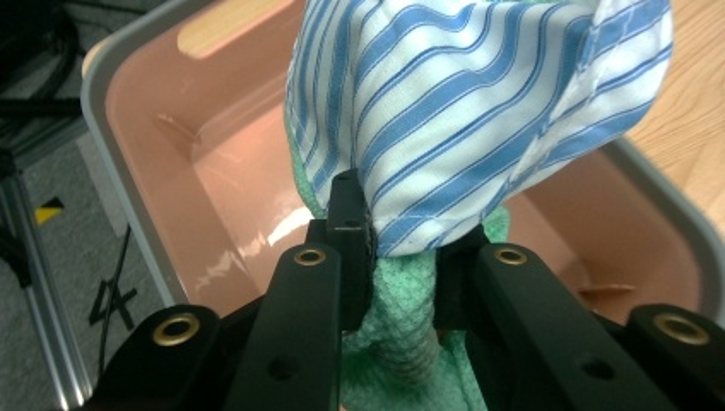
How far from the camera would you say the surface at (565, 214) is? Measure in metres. It's roughly 0.212 m from the lens.
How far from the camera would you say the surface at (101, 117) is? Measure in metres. It's roughly 0.203 m from the lens.
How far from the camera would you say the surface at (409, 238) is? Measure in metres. It's roughly 0.078 m from the lens.
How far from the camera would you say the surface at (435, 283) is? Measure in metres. It's roughly 0.084 m from the lens.
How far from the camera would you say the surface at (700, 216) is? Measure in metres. It's roughly 0.143 m from the lens.
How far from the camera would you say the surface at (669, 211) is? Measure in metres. It's roughly 0.151 m from the lens.
